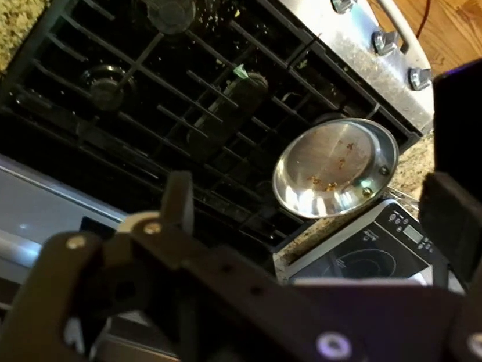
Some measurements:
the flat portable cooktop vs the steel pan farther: The flat portable cooktop
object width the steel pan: 0.268m
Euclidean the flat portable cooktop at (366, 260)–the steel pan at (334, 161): 0.359m
